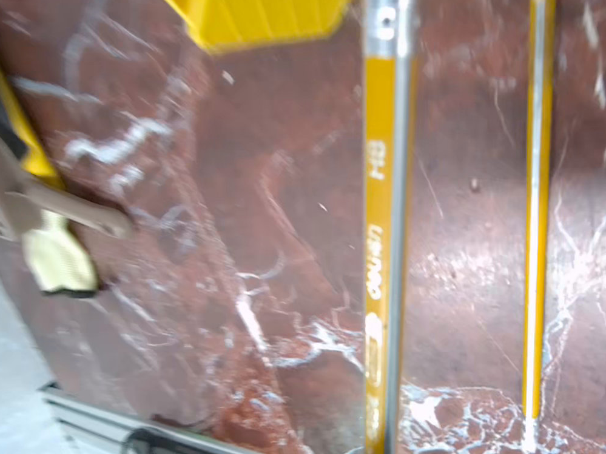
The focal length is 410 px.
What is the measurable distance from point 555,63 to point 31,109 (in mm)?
335

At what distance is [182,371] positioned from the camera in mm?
347

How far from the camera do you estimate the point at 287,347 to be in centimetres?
25.4

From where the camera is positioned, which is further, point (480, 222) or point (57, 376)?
point (57, 376)

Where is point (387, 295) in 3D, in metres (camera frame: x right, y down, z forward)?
(0.015, 0.011, 0.068)

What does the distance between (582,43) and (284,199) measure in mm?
140

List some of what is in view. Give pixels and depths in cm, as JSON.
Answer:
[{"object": "lone pencil", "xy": [538, 189], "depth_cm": 13.2}]

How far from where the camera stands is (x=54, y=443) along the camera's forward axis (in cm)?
61.3

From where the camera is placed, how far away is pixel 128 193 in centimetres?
29.5

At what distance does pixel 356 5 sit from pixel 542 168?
87 millimetres

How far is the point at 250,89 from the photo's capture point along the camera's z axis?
0.656ft

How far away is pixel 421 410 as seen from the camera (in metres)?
0.204

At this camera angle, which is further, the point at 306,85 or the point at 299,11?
the point at 306,85

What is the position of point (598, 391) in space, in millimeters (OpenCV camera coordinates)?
(118, 62, 142)

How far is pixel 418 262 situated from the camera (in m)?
0.174

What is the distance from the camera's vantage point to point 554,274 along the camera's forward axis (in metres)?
0.139

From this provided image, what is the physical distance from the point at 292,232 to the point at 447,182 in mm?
89

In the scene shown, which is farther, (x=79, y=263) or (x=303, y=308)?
(x=79, y=263)
